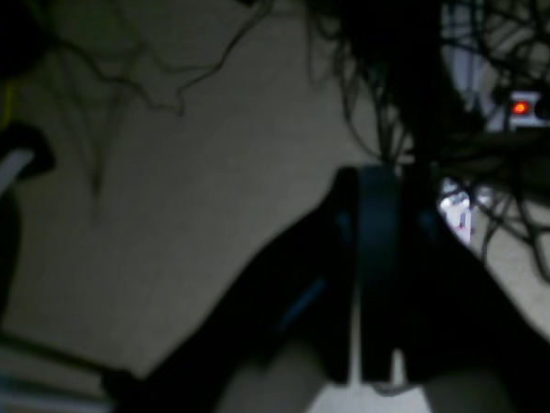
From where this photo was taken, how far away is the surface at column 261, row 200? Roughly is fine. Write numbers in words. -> eighty-eight centimetres
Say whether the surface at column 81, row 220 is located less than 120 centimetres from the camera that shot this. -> yes
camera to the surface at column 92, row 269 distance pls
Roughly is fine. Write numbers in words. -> ninety-three centimetres
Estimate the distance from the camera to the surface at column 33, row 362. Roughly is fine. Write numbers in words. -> ninety-six centimetres
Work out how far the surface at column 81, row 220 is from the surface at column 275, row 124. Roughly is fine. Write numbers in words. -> thirty-seven centimetres
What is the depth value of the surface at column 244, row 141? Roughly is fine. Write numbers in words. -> eighty-seven centimetres
